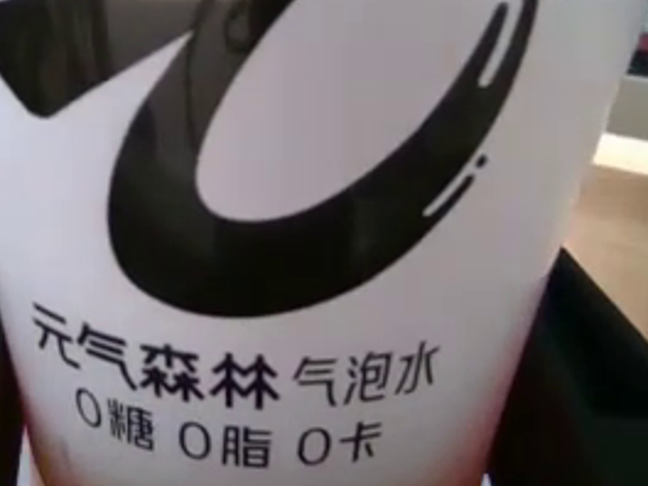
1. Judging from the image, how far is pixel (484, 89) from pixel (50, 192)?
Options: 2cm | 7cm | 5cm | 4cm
4cm
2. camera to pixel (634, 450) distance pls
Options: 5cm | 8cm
8cm
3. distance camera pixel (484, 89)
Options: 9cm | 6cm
6cm
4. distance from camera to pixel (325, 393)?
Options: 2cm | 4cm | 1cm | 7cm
7cm
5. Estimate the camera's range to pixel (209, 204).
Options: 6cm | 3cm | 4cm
6cm
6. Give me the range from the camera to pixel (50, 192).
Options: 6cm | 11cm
6cm
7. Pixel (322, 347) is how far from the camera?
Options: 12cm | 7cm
7cm
